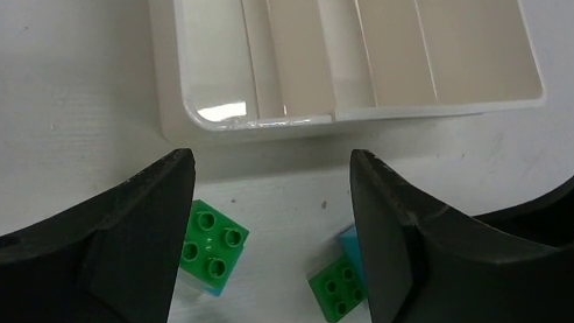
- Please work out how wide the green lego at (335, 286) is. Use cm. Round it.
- Around 3 centimeters across.
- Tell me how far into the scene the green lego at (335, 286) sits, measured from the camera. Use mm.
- Close to 309 millimeters.
